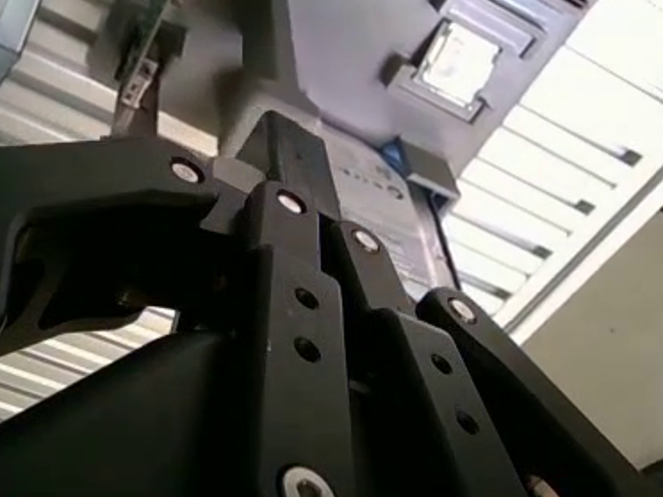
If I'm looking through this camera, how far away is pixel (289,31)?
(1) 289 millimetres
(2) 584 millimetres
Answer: 1
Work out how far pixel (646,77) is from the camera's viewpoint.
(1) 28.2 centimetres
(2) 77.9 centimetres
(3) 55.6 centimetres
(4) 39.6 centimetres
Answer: 4
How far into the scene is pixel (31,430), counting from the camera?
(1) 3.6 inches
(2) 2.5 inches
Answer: 2
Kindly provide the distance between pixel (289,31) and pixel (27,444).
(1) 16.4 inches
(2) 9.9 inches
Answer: 2
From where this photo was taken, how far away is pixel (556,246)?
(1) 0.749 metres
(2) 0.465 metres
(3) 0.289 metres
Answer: 2
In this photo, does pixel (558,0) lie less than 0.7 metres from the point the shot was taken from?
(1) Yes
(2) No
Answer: 1
